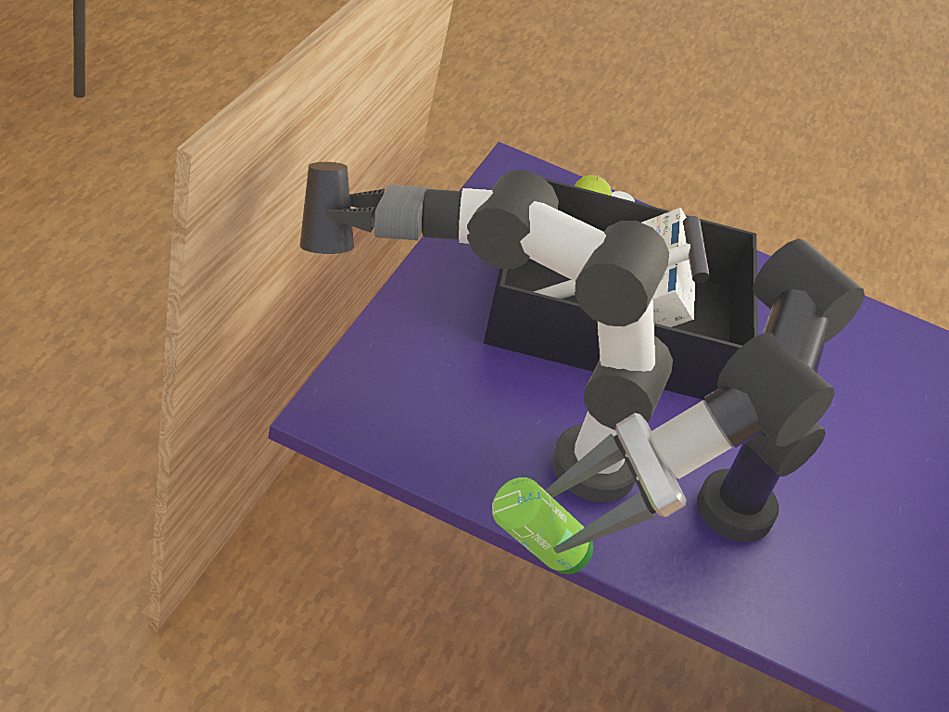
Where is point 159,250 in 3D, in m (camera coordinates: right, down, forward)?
(-0.703, -0.235, 2.975)

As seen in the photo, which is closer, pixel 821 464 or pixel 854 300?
pixel 854 300

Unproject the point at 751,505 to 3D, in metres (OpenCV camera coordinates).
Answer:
(0.385, 0.208, 1.852)

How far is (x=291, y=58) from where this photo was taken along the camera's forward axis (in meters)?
1.79

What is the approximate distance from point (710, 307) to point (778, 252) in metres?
0.71

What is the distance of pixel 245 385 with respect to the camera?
215.8 centimetres

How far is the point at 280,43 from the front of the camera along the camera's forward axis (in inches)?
145.03

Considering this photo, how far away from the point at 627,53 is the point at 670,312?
2.18 m

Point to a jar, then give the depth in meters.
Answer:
(539, 524), 1.459 meters

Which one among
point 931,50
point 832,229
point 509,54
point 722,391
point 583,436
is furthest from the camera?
point 931,50

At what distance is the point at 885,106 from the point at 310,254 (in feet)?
8.37

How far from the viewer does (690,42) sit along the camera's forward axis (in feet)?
13.66

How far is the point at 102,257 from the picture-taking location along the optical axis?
2.92 m

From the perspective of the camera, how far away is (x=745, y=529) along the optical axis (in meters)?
1.85

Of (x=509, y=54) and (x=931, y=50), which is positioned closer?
(x=509, y=54)

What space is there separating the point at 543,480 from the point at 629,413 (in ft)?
0.64

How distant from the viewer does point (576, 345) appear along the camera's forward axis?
6.680 ft

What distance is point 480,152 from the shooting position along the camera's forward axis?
3.50 metres
